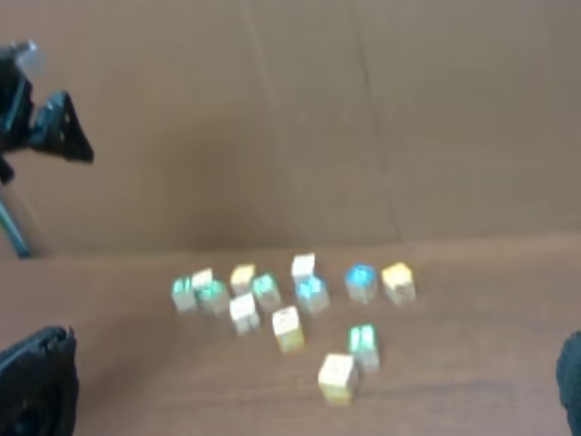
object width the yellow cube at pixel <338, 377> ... 4.0 cm
